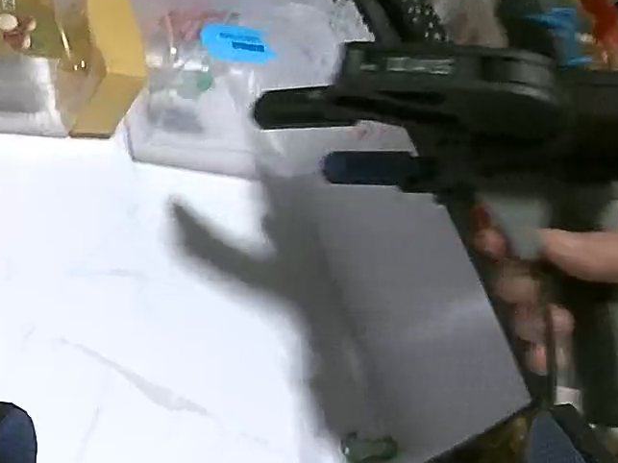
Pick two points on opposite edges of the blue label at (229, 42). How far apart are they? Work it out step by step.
Real size ≈ 4.3 cm
Opposite edges: (200, 39), (270, 47)
Size in the image = sqrt((270 - 200)^2 + (47 - 39)^2) = 70 px
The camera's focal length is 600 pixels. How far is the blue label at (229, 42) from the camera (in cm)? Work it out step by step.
Depth = focal length * real size / size in the image = 600 * 4.3 / 70 = 36.9 cm
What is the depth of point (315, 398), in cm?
35.8
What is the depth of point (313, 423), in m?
0.347
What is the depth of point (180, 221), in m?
0.364
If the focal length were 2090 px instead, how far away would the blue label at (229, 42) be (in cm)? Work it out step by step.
Depth = focal length * real size / size in the image = 2090 * 4.3 / 70 = 128.4 cm
